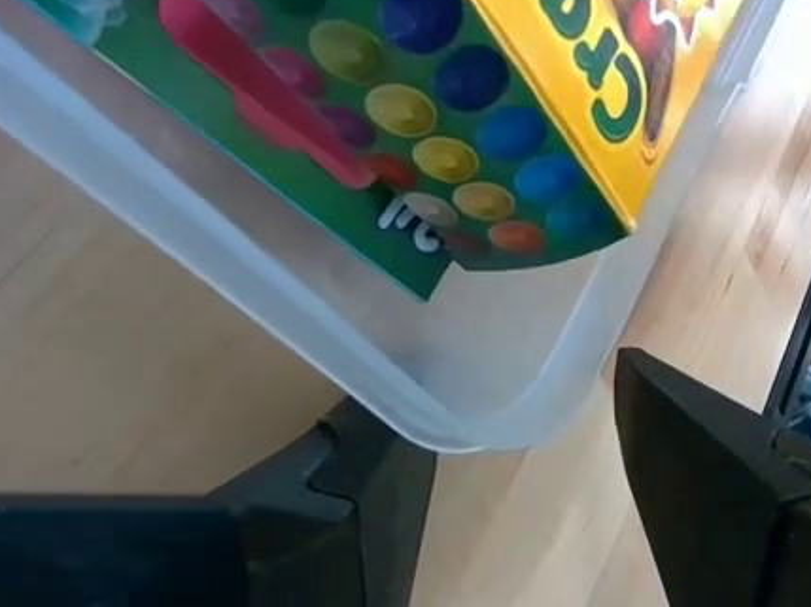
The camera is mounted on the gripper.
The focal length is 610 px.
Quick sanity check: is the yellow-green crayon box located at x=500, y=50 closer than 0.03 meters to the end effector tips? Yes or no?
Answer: No.
